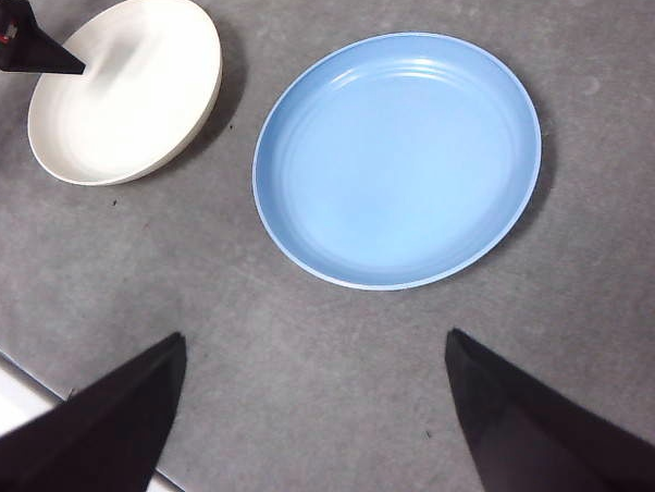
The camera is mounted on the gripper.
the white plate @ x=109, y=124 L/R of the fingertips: Left
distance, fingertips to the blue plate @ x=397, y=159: 10 in
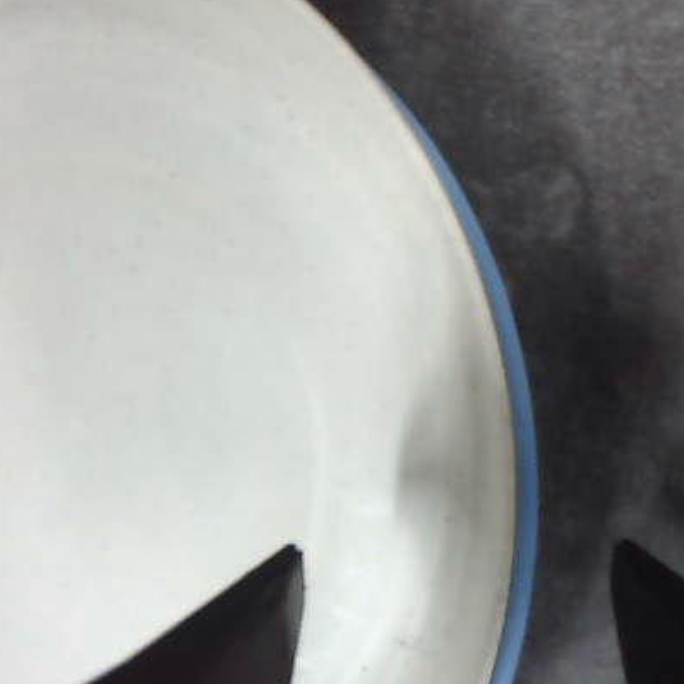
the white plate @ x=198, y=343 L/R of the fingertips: Left
